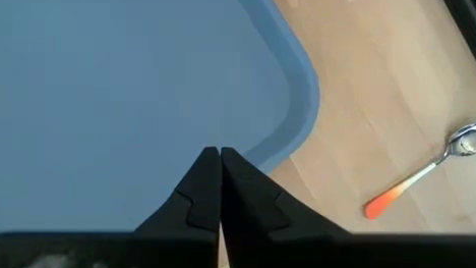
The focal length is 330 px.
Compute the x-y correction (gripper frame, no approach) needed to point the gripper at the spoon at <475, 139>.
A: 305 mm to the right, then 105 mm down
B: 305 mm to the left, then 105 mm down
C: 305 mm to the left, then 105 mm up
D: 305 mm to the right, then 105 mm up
A
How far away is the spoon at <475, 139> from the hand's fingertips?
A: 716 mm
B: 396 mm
B
